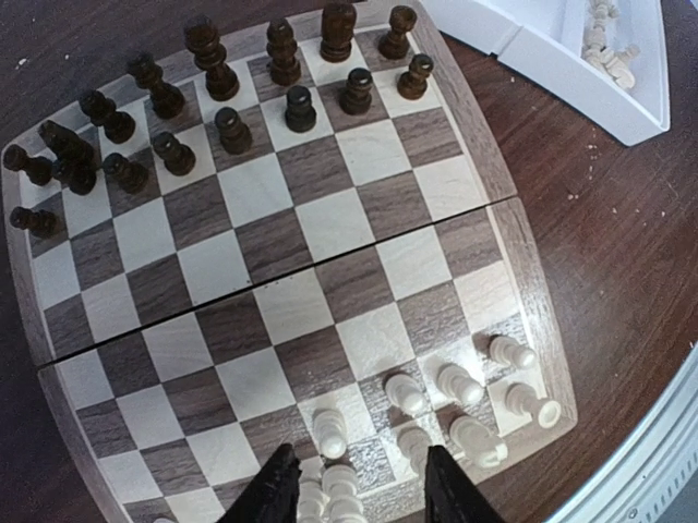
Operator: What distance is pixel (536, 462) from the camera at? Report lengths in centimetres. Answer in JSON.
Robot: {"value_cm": 20.5}
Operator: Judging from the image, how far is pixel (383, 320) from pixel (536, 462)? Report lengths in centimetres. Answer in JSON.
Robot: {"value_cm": 15.3}
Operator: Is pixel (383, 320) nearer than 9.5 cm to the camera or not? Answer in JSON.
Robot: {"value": false}
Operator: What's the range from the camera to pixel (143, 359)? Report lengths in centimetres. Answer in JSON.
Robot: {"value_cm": 15.7}
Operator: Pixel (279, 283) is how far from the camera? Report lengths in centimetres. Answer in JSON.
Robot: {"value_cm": 16.7}
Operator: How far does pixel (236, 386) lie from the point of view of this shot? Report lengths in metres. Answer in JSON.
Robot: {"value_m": 0.162}
